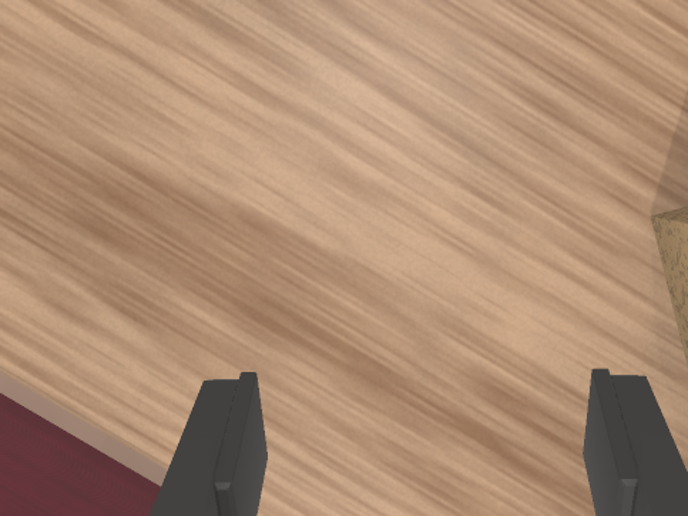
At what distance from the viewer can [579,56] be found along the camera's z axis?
18.9 centimetres

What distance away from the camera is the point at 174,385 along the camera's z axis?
0.201 metres

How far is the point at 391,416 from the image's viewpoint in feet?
0.651

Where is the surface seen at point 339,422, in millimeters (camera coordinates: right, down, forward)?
(-1, 35, 199)

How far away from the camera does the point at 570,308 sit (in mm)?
194

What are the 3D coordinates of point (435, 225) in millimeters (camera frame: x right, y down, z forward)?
(19, -7, 194)

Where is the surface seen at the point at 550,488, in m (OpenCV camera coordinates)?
(0.044, 0.049, 0.198)

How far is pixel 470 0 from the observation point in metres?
0.189

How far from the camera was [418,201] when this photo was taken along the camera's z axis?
0.194 meters

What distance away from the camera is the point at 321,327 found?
19.8 cm

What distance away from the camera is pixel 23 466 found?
0.895 meters

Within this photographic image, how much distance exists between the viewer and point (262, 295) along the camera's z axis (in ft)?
0.649
